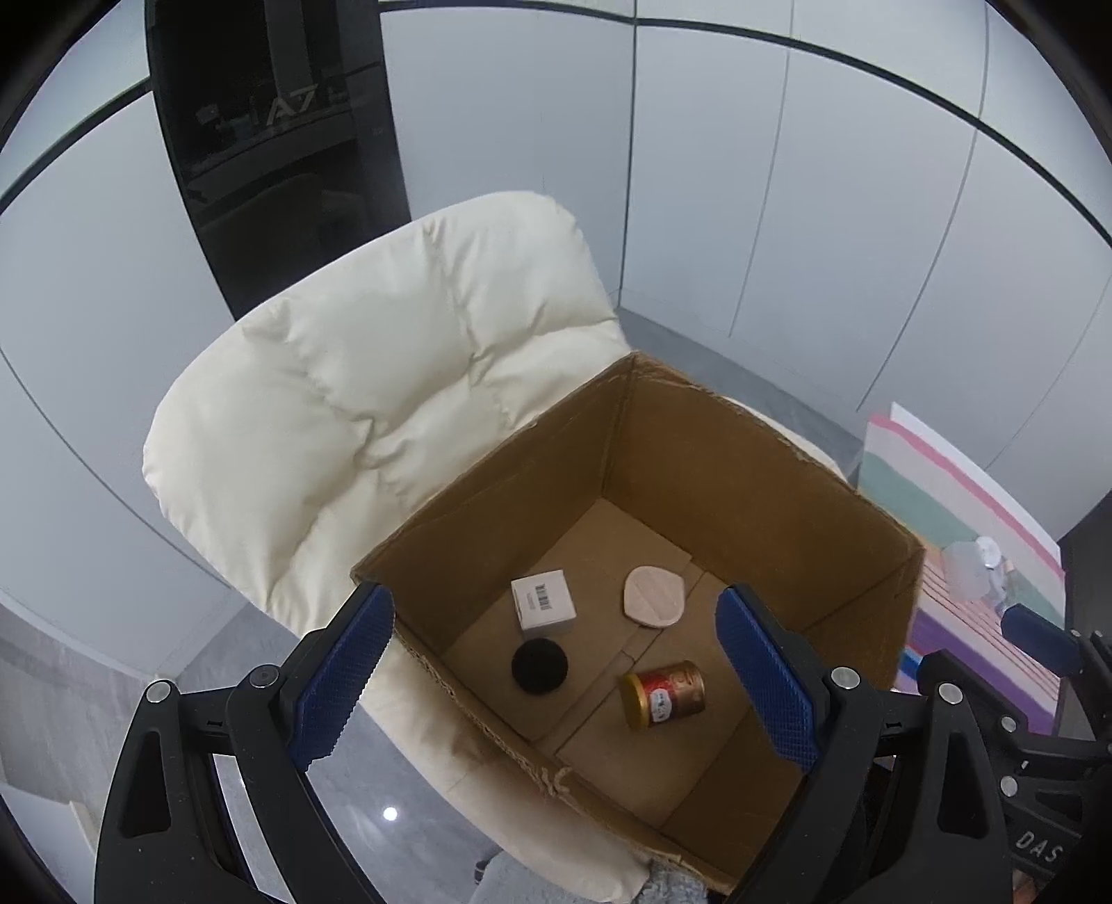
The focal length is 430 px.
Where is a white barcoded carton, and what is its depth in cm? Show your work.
Position in the image: (543, 600)
Endpoints: (515, 607), (570, 593)
Size in pixels = √((570 − 515)² + (607 − 593)²) = 57 px
Physical size ≈ 5.2 cm
Distance from the camera = focal length × physical size / size in pixels = 430 × 5.2 / 57 = 39.2 cm
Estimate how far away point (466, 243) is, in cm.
38.1
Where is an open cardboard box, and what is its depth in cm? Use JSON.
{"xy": [786, 487], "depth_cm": 30.9}
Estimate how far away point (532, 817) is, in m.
0.225
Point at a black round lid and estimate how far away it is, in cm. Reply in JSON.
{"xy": [540, 665], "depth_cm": 37.8}
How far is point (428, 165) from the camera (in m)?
0.630
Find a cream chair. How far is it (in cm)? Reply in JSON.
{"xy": [375, 389], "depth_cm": 36.2}
